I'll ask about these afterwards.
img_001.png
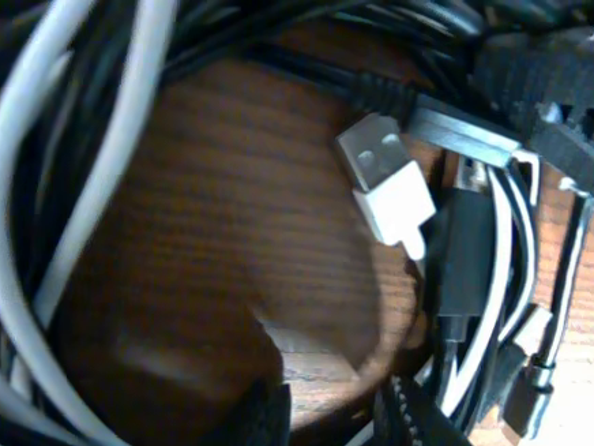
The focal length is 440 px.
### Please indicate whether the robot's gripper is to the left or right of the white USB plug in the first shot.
Left.

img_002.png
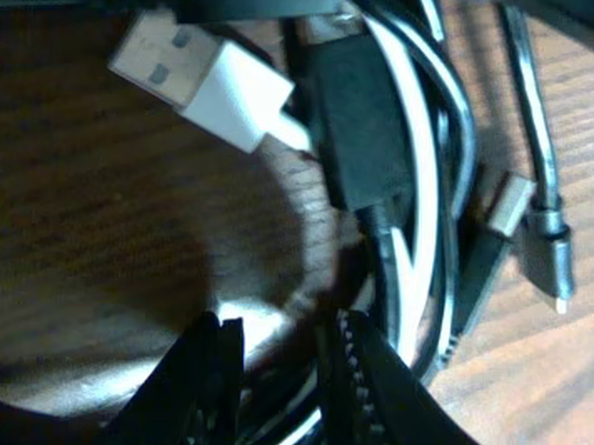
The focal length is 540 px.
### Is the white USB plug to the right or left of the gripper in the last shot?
Left.

